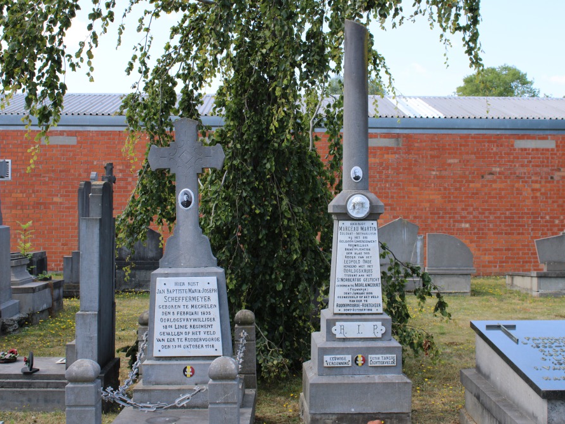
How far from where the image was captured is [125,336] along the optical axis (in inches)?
337

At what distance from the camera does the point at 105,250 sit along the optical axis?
18.9 ft

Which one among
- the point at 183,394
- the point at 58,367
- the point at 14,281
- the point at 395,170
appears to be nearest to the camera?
the point at 183,394

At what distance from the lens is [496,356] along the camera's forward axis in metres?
4.59

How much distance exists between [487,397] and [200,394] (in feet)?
7.24

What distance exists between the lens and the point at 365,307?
5.29 metres

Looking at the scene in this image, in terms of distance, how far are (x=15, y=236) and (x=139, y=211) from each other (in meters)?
10.6

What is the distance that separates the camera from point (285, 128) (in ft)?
20.9

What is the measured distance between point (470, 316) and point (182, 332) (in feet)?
21.5

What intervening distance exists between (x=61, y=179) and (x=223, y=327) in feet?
39.1

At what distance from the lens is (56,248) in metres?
15.7

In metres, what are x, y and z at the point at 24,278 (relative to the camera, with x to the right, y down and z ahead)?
(-4.32, 1.12, 10.23)

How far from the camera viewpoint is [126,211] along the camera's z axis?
650 centimetres

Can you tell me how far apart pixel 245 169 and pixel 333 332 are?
2.10 meters

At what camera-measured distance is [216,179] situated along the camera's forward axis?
6.80m

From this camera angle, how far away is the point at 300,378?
262 inches

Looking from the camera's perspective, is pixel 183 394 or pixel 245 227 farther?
pixel 245 227

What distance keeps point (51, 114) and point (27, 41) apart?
693 mm

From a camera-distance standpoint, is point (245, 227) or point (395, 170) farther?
point (395, 170)

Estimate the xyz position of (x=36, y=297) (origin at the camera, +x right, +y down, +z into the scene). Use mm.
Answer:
(-4007, 1388, 9937)

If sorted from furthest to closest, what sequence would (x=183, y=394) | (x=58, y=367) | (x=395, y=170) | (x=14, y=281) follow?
(x=395, y=170), (x=14, y=281), (x=58, y=367), (x=183, y=394)

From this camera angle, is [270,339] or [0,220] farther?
[0,220]

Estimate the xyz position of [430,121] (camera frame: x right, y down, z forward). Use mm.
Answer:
(3846, -2361, 15604)
